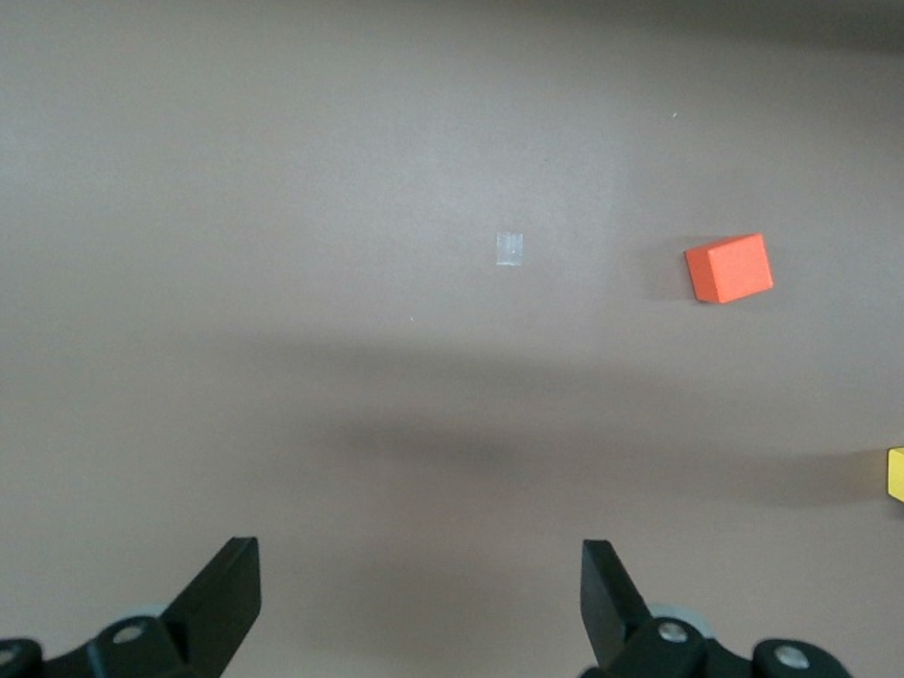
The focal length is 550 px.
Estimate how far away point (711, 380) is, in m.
0.535
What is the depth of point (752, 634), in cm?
57.3
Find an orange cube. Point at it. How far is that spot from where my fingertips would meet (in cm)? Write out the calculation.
Where the fingertips would meet: at (422, 552), depth ≈ 16.4 cm
Orange cube: at (729, 269), depth ≈ 47.3 cm
Forward = object depth − fingertip depth = 47.3 − 16.4 = 30.9 cm
Right of the fingertips ≈ 24.7 cm
Down from the fingertips ≈ -12.8 cm
Distance = √(forward² + right² + down²) = √(30.9² + 24.7² + (-12.8)²) = 41.6 cm
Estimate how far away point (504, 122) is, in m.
0.499
